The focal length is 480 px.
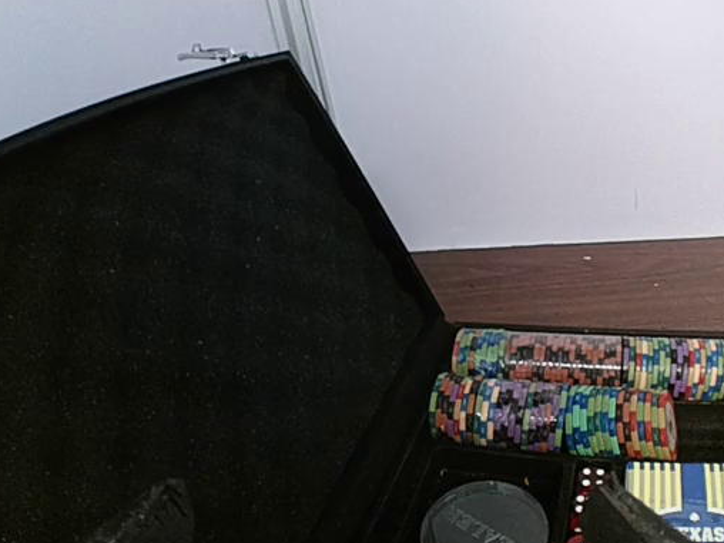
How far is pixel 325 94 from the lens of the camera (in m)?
0.469

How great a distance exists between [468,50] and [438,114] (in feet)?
0.231

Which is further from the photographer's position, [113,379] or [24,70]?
[24,70]

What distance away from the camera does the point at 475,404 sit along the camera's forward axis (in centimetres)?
23.6

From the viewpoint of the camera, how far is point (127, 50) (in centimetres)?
24.7

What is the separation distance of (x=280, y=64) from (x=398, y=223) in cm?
27.5

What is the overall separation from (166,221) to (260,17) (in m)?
0.295

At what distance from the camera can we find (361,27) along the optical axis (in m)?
0.426

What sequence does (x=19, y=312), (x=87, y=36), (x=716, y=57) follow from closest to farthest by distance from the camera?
(x=19, y=312)
(x=87, y=36)
(x=716, y=57)

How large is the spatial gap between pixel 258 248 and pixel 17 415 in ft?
0.431

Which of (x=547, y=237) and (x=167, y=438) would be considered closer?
(x=167, y=438)

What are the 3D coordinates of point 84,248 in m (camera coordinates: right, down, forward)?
(-0.099, -0.008, 0.152)

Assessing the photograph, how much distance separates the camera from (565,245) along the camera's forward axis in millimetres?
439

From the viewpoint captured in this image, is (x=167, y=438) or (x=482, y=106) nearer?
(x=167, y=438)

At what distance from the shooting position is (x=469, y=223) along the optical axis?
490 millimetres

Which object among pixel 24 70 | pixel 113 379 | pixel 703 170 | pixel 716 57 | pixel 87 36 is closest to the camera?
pixel 113 379

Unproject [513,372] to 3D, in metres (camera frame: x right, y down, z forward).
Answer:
(0.086, 0.058, 0.259)

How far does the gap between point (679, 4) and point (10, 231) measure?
0.496 meters

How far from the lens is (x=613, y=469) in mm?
193

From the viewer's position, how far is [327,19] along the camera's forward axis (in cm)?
43.0

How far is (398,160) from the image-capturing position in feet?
1.580

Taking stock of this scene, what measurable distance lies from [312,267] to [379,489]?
0.386 feet

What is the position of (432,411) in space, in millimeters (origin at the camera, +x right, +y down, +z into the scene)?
(37, 73, 243)
